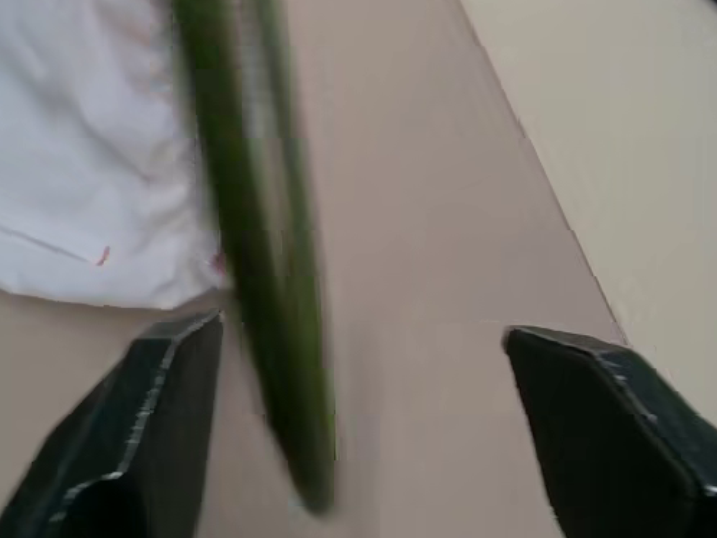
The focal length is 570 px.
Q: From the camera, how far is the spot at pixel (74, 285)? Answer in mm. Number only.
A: 173
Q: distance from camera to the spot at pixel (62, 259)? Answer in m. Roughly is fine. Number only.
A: 0.17
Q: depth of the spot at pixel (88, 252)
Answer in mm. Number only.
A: 178
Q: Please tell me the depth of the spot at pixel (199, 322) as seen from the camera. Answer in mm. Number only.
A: 88
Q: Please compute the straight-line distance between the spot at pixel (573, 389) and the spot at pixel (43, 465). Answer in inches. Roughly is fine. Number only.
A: 3
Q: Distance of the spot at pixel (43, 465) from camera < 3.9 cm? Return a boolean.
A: false
